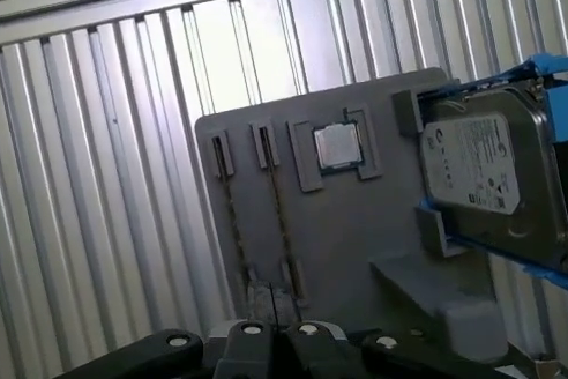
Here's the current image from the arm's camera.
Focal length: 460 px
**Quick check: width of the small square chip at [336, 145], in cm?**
Approx. 3.3 cm.

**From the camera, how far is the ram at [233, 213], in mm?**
Approx. 365 mm.

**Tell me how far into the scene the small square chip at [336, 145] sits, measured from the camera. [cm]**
Approx. 35.4 cm.

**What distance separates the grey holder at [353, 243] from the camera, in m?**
Approx. 0.367 m.

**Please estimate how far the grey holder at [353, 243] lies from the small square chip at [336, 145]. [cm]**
Approx. 8.1 cm.

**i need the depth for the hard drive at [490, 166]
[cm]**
Approx. 27.0 cm.

